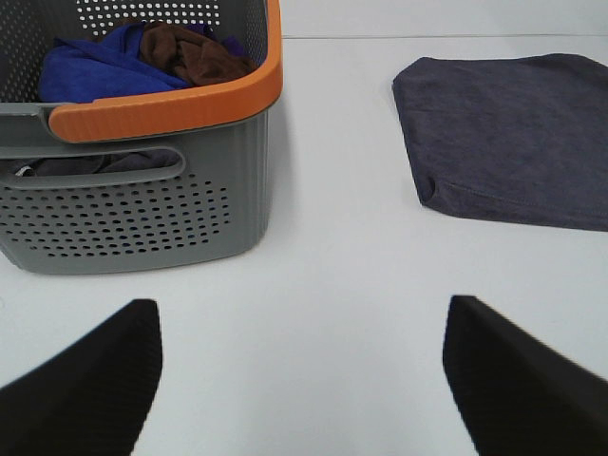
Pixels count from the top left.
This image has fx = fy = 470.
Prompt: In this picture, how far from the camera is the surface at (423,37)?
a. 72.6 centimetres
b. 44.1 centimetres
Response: a

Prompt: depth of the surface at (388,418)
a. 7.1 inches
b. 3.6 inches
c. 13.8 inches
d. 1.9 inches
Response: c

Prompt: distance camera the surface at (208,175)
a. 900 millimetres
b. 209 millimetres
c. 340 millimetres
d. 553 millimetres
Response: c

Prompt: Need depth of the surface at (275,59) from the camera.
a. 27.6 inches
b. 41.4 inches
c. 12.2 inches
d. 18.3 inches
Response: c

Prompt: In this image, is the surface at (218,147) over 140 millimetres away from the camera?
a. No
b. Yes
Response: b

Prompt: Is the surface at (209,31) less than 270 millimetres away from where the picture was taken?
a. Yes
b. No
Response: b

